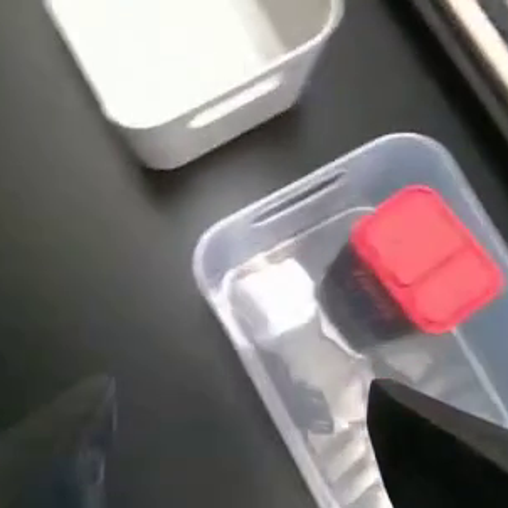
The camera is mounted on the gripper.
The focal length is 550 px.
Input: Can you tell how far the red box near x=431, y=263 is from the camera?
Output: 10.1 in
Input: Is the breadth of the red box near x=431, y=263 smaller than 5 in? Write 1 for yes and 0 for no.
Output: 1
